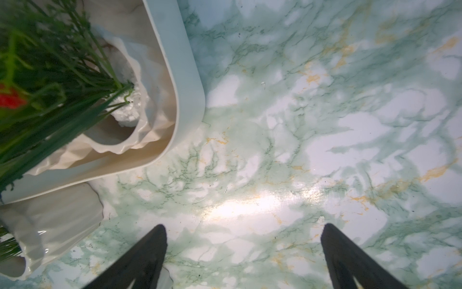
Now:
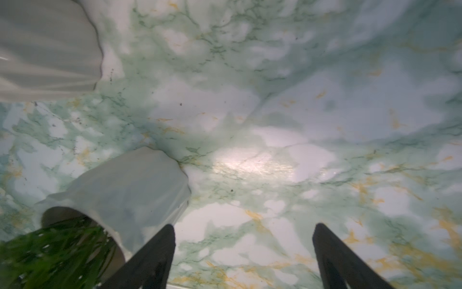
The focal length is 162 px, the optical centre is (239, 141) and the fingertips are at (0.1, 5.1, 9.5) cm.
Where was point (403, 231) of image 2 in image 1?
[314, 283]
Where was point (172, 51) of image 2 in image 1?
[143, 199]
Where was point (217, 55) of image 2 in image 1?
[169, 199]
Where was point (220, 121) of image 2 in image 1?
[180, 233]
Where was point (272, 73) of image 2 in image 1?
[203, 203]
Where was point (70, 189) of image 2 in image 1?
out of view
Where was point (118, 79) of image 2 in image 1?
[114, 217]
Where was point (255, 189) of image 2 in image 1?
[214, 272]
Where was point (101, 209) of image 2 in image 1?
out of view
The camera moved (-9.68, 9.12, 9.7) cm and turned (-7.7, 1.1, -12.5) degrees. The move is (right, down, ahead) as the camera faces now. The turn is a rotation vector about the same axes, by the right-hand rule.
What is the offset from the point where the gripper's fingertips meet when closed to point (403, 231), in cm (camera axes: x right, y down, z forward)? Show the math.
Match in image 1: (314, 283)
Lens distortion: small
Corrected for the turn = (314, 283) rotated by (7.7, -1.1, 12.5) degrees = (276, 258)
Shift in x = 276 - 403 = -127 px
Pixels from centre = 276 - 239 = 37 px
Depth = (focal length × move right - pixels from centre × move ahead) / shift = (162 × (-9.68) - 37 × 9.7) / (-127) = (-1568.16 - 358.9) / (-127) = -1927.06 / (-127) = 15.2 cm
Right of the camera ≈ 15.4 cm
Down from the camera ≈ 7.9 cm
From the fingertips = (right, down, depth) - fingertips = (15.4, 7.9, 15.2) - (0.1, 5.1, 9.5) = (15.3, 2.8, 5.7) cm
Between the fingers? no
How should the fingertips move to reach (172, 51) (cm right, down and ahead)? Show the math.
Match in image 1: (143, 199)
Lens distortion: small, but non-square pixels can throw off triangulation
Depth ≈ 14.7 cm
Right of the camera ≈ -6.2 cm
Down from the camera ≈ -7.7 cm
From the fingertips = (right, down, depth) - fingertips = (-6.2, -7.7, 14.7) - (0.1, 5.1, 9.5) = (-6.3, -12.8, 5.2) cm
Between the fingers? no
